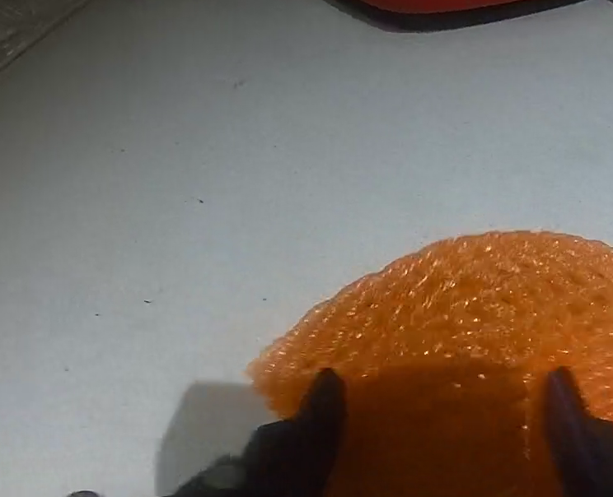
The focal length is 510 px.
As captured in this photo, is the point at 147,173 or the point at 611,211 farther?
the point at 147,173

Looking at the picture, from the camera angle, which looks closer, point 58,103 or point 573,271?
point 573,271

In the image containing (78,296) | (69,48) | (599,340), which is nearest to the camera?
(599,340)

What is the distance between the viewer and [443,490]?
0.113 meters

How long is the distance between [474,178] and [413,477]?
0.114 metres

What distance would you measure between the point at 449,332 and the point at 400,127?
0.353ft

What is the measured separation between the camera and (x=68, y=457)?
14.8cm

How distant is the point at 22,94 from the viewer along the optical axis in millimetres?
347

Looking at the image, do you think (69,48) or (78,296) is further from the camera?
(69,48)

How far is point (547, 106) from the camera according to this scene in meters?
0.202

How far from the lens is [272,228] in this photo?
0.620 ft

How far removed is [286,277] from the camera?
0.173m

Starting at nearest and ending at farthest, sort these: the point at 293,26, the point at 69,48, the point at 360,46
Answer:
1. the point at 360,46
2. the point at 293,26
3. the point at 69,48

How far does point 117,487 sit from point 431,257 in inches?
4.86

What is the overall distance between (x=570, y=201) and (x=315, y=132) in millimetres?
112

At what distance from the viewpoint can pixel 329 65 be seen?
25.6cm

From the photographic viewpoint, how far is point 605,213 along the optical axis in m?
0.158

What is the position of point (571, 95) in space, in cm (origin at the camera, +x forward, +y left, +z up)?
(20.4, -11.9, 7.3)

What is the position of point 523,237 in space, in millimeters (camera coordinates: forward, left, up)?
(151, -69, 4)

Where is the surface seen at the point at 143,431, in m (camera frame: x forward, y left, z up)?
(0.149, 0.054, -0.056)

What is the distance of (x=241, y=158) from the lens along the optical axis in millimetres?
220

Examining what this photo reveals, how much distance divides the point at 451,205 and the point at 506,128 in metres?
0.051

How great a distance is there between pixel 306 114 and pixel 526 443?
172 millimetres
